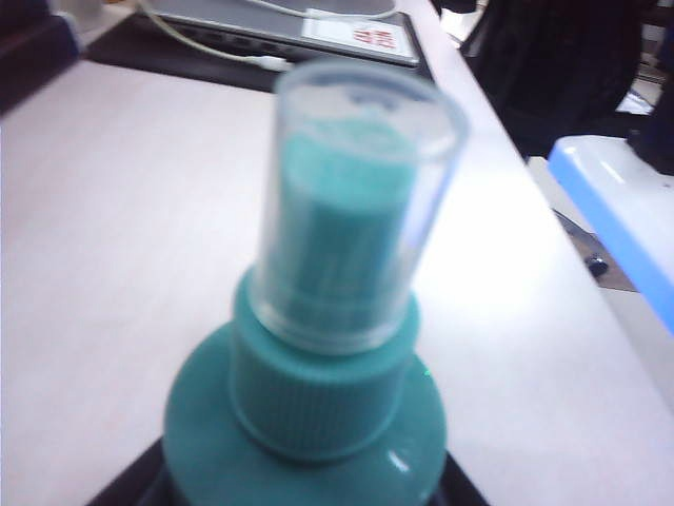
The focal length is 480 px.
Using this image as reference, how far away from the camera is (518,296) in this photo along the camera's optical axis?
0.209 m

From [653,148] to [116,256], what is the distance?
0.307 meters

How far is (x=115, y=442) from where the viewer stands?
138 mm

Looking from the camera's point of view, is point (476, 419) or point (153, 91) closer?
point (476, 419)

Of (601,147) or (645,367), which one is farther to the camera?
(601,147)

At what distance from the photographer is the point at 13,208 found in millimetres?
204

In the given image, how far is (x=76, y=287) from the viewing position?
7.00 inches

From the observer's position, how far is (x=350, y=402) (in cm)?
6.9

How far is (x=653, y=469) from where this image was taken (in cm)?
15.6

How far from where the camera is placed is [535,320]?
200mm

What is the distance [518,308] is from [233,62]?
0.849ft

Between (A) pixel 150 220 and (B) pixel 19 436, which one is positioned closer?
(B) pixel 19 436

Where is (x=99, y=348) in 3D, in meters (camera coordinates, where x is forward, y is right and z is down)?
(0.160, -0.082, 0.031)

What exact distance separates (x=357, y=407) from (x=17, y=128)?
26.4 centimetres

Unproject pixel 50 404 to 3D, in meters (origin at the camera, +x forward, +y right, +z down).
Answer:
(0.143, -0.088, 0.045)

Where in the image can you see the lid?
(352,200)

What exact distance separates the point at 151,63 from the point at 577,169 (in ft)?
0.932

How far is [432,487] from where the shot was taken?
0.074 metres
